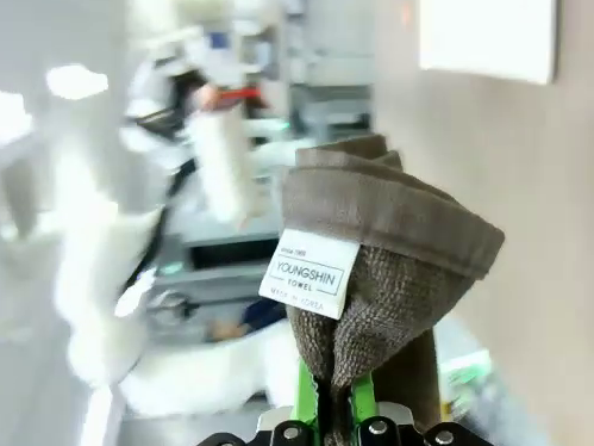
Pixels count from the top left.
Prompt: How far does the spot at (31, 36) lie from the point of view of this shot (cm)?
Response: 259

Prompt: How far apart are the spot at (539, 427) and the spot at (467, 59) in real space, point to point (cm)?
Response: 39

Prompt: Estimate how far from the lens the spot at (104, 107) is. In cm, please.
Response: 420

Prompt: How far off is the spot at (482, 189) from whoever took this picture (cm)?
Response: 45

Prompt: Can you tell how far the spot at (516, 209) is from the camera (cm)?
Response: 39

Prompt: What's the distance from my viewpoint to the spot at (25, 311) (cm)?
Response: 230

Prompt: What's the length of the vector from the spot at (516, 209) to the spot at (31, 36) (cm)?
Response: 339

Prompt: Can you tell how far the spot at (539, 427) is from the camera (cm)?
Response: 36

